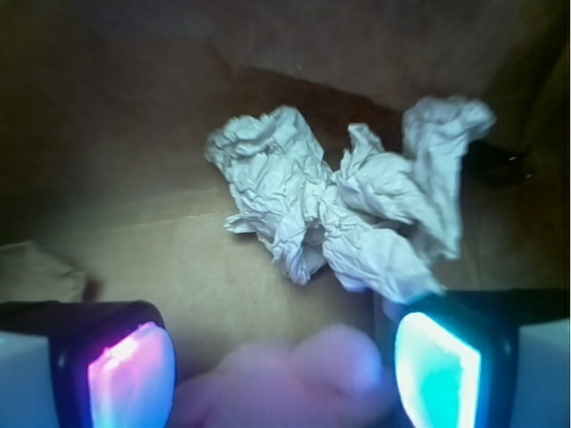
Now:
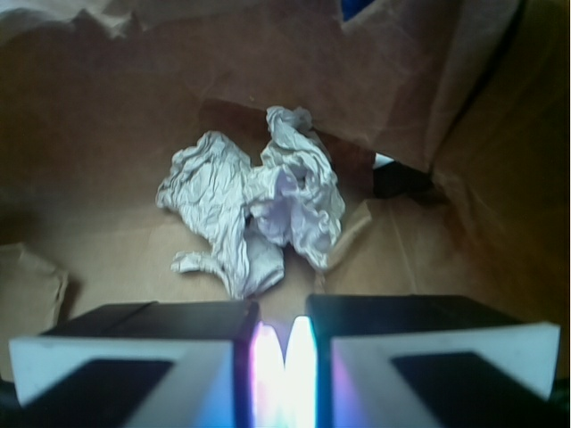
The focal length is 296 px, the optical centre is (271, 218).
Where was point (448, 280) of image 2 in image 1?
[515, 272]
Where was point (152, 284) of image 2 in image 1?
[180, 284]
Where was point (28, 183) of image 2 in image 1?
[35, 171]
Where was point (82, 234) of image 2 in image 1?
[99, 228]
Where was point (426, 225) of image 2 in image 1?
[490, 209]
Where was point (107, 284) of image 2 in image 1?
[129, 285]
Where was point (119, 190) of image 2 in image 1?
[138, 177]
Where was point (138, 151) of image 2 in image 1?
[160, 131]
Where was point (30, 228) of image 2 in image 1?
[40, 223]
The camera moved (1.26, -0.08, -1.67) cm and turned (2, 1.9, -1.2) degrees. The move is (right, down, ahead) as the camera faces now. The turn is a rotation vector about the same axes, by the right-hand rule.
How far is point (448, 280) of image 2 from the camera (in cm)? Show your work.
In image 1: (515, 272)
Lens distortion: too large to triangulate
Estimated depth ≈ 12.5 cm
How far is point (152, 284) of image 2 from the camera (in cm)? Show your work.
In image 1: (180, 284)
Lens distortion: small
Without the rotation = (180, 284) rotated by (-2, -1.9, 1.2) degrees = (167, 294)
Shift in x = 167 - 152 = 15 px
Pixels from centre = 167 - 271 = -104 px
Depth = (focal length · move right - pixels from centre · move ahead) / shift = (296 · 1.26 - (-104) · (-1.67)) / 15 = (372.96 - 173.68) / 15 = 199.28 / 15 = 13.3 cm
